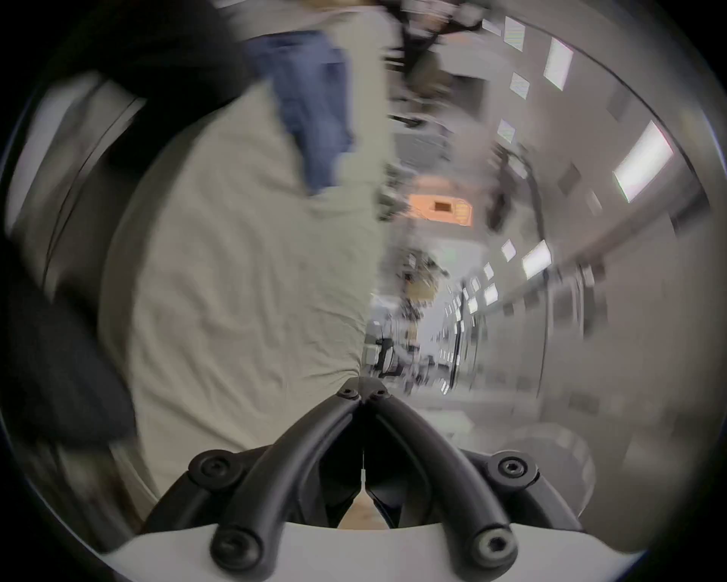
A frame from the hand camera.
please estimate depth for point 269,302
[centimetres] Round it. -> 38
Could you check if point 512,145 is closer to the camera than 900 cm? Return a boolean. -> true
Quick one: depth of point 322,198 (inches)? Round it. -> 20
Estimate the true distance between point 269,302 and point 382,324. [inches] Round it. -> 184
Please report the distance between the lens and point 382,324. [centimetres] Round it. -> 496
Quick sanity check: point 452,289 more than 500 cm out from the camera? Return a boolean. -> true
